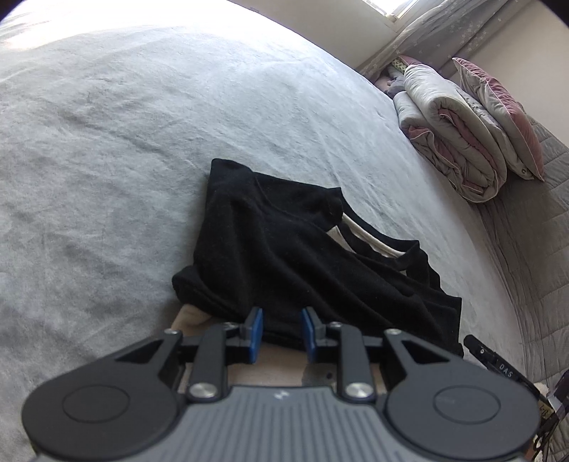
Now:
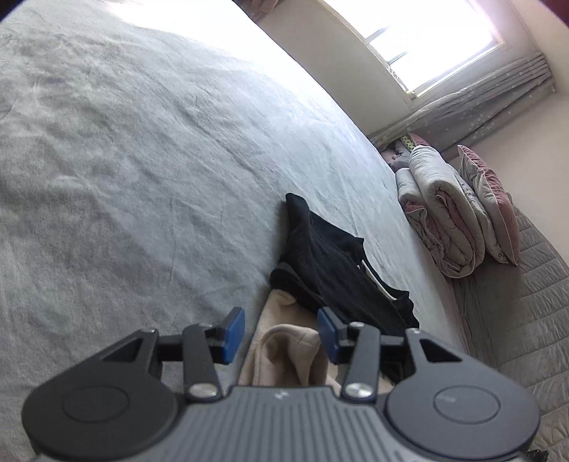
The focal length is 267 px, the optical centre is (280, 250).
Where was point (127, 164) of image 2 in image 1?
[0, 215]
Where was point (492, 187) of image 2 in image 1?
[500, 97]
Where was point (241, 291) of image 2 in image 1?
[131, 324]
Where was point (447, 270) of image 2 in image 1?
[470, 195]
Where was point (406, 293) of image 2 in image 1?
[416, 243]
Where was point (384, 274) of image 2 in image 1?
[386, 222]
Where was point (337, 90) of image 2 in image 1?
[312, 29]
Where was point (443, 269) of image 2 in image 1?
[466, 195]
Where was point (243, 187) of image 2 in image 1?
[142, 177]
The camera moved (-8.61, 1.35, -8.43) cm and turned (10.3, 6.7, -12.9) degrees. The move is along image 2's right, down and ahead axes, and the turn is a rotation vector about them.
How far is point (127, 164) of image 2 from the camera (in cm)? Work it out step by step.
In image 1: (0, 215)
Lens distortion: too large to triangulate
Depth ≈ 17.5 cm
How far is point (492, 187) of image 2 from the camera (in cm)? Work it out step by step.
In image 1: (500, 97)
Lens distortion: too large to triangulate
Depth ≈ 89.7 cm
